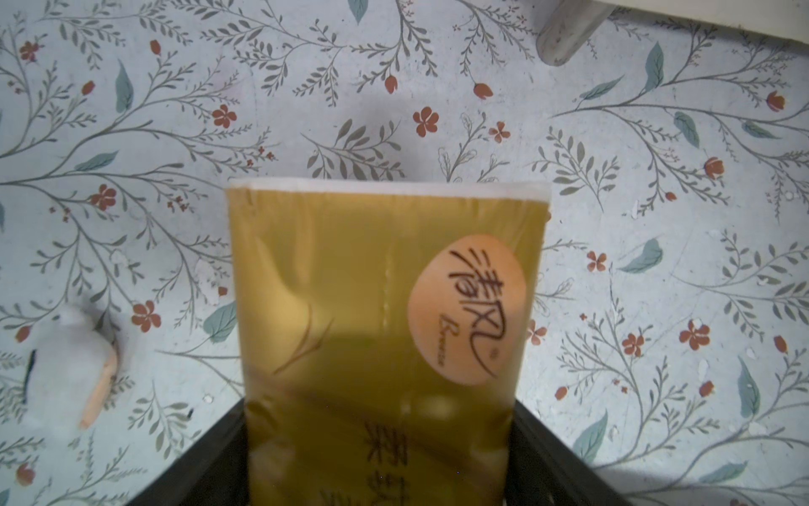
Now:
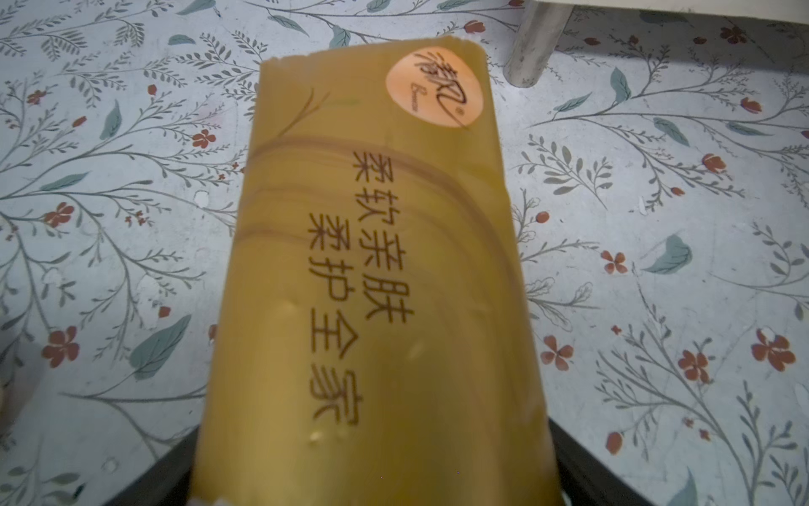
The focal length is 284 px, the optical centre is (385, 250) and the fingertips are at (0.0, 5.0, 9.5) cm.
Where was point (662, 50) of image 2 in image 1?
[710, 24]
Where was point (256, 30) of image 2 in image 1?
out of view
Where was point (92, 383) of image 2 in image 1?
[179, 344]
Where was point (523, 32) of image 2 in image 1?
[566, 12]
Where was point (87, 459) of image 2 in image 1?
[190, 394]
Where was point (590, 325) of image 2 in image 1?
[564, 312]
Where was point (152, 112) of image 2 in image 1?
[163, 79]
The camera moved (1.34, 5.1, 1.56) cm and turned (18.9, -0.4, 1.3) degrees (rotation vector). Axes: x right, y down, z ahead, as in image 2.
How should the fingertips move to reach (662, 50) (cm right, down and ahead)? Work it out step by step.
Same point in image 1: (710, 24)
Lens distortion: small
With the camera's turn undone = (710, 24) rotated by (-18.9, 0.4, -1.3) degrees = (654, 142)
Parallax in y = 142 - 50 = 92 px
Pixels from centre = 142 - 250 = -108 px
Depth = (focal length * move down - pixels from centre * move ahead) / parallax = (284 * 5.1 - (-108) * 1.56) / 92 = (1448.4 - (-168.48)) / 92 = 1616.88 / 92 = 17.6 cm
Right of the camera ≈ 17.3 cm
Down from the camera ≈ -11.7 cm
Offset = (right, down, depth) - fingertips = (17.3, -11.7, 17.6) - (0.0, 5.0, 9.5) = (17.3, -16.7, 8.1) cm
Between the fingers? no
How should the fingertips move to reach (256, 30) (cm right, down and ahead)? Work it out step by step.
Same point in image 1: out of view, so can't triangulate
Estimated depth ≈ 21.2 cm
Right of the camera ≈ -9.6 cm
Down from the camera ≈ -15.5 cm
Offset = (right, down, depth) - fingertips = (-9.6, -15.5, 21.2) - (0.0, 5.0, 9.5) = (-9.6, -20.5, 11.7) cm
Between the fingers? no
